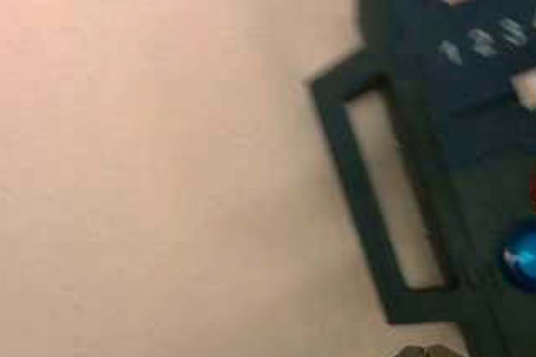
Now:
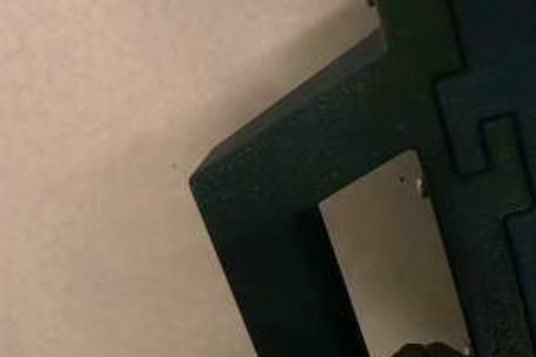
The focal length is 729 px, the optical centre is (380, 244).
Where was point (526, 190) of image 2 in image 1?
[426, 79]
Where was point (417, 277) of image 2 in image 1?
[402, 210]
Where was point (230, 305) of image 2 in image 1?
[304, 231]
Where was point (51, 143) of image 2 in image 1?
[220, 146]
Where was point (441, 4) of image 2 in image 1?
[391, 18]
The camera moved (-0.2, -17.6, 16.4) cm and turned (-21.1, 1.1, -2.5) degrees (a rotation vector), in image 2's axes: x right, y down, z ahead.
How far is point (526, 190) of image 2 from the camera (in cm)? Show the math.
Same point in image 1: (426, 79)
Lens distortion: small
Without the rotation = (426, 79) rotated by (21.1, -1.1, 2.5) degrees = (434, -242)
Shift in y = -242 - 190 = -432 px
Pixels from centre = -242 - 244 = -486 px
Depth = (focal length * move down - pixels from centre * move ahead) / shift = (729 * (-17.6) - (-486) * 16.4) / (-432) = (-12830.4 - (-7970.4)) / (-432) = -4860 / (-432) = 11.2 cm
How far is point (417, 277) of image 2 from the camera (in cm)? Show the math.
Same point in image 1: (402, 210)
Lens distortion: small
Without the rotation = (402, 210) rotated by (21.1, -1.1, 2.5) degrees = (397, -76)
Shift in y = -76 - 277 = -353 px
Pixels from centre = -76 - 244 = -320 px
Depth = (focal length * move down - pixels from centre * move ahead) / shift = (729 * (-17.6) - (-320) * 16.4) / (-353) = (-12830.4 - (-5248)) / (-353) = -7582.4 / (-353) = 21.5 cm
